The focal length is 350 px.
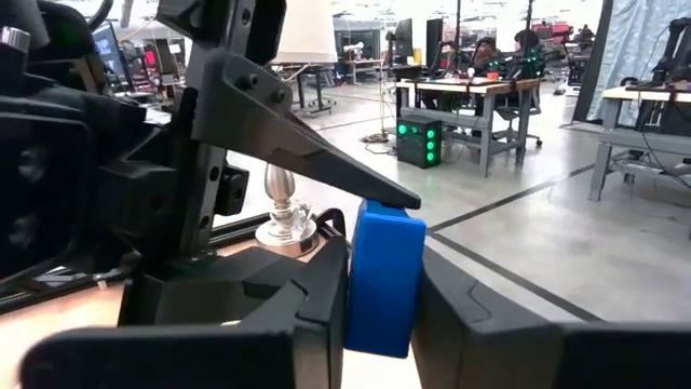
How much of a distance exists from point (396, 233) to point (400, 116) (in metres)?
4.040

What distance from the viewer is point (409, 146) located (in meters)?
3.813

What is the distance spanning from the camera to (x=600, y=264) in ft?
6.490

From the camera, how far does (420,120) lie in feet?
12.061

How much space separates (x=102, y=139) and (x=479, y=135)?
3.822 metres

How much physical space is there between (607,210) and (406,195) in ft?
10.234

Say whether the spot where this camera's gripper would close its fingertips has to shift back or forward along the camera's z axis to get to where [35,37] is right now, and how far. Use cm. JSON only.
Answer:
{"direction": "forward", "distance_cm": 3.1}

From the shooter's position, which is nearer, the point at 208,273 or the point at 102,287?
the point at 208,273

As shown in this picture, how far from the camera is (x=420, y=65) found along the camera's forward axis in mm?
4017

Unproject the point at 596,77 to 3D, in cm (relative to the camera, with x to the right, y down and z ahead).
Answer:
(346.3, -156.8, 476.3)

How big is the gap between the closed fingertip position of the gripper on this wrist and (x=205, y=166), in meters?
0.075

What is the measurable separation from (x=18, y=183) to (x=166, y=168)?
1.58 inches

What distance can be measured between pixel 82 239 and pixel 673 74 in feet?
10.760

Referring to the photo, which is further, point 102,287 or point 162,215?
point 102,287

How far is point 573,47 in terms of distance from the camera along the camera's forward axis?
5.121 m

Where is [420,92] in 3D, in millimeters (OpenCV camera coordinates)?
(867, -1122, 3957)

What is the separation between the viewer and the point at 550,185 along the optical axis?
3.064 metres

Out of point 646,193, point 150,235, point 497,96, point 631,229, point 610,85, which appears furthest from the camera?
point 610,85

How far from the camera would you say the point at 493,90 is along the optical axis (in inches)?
122.51

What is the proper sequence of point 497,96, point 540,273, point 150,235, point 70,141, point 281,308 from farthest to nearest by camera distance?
point 497,96 → point 540,273 → point 150,235 → point 70,141 → point 281,308

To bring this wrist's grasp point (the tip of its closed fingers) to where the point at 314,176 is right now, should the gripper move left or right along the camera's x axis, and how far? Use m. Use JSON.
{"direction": "left", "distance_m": 0.020}

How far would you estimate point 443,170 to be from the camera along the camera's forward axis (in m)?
3.617

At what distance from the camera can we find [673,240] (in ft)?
7.015

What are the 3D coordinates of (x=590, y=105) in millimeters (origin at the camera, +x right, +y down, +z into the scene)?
(3466, -1216, 4894)

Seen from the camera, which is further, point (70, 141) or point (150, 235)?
point (150, 235)

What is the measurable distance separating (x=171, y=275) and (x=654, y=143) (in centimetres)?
313.6

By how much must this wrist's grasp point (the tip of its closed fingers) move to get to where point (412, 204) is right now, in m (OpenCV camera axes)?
(0.012, -0.014, 0.007)
